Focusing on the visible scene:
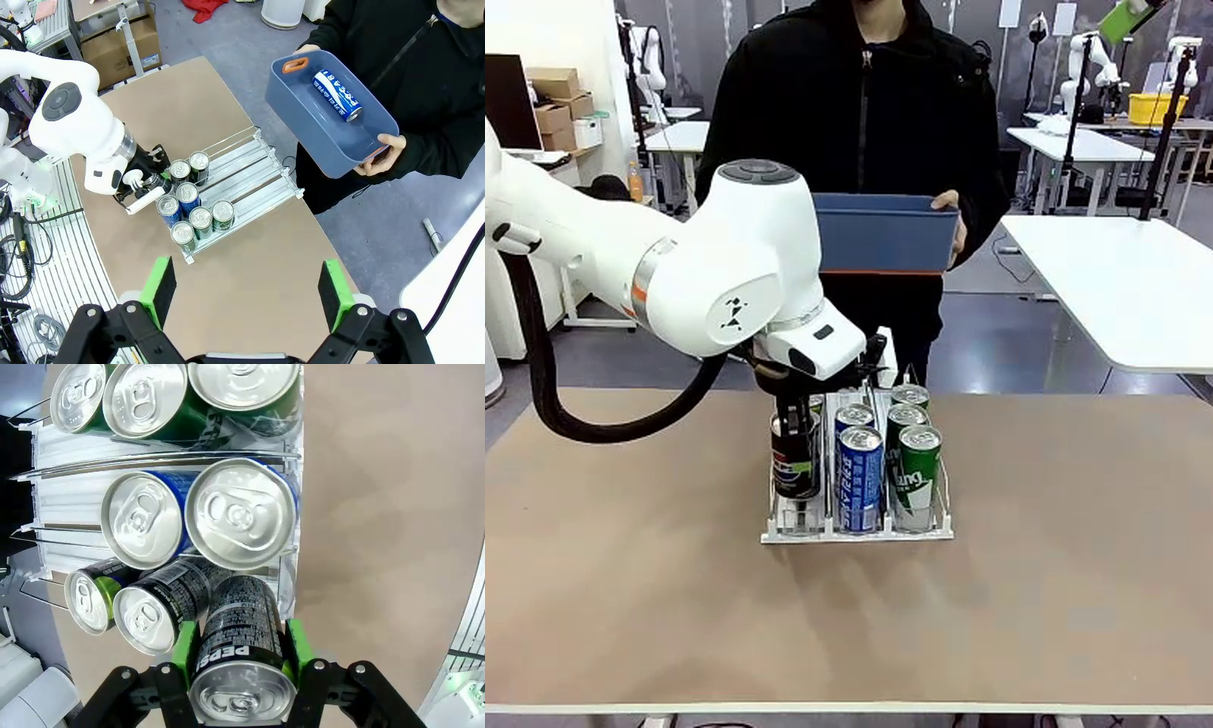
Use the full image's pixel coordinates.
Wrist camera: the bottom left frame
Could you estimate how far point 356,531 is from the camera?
25.1cm

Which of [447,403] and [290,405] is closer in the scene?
[290,405]

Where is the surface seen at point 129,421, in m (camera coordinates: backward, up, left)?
(-0.122, 0.065, 0.059)

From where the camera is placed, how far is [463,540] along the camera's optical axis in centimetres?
22.7

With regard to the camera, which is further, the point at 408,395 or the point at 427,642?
the point at 427,642

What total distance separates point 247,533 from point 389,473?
0.18 m

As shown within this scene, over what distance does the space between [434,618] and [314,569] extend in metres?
0.16

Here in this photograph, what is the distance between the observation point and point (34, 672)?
168.8cm

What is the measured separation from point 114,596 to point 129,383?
0.14 metres

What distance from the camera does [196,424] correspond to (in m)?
0.14

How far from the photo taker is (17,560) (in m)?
1.60

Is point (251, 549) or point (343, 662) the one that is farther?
point (343, 662)

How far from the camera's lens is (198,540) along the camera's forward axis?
0.13m

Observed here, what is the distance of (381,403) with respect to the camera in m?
0.21

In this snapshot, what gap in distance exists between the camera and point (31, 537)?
0.32 meters

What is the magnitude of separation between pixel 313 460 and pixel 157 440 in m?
0.16

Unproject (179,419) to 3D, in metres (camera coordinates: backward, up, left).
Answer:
(-0.124, 0.064, 0.032)
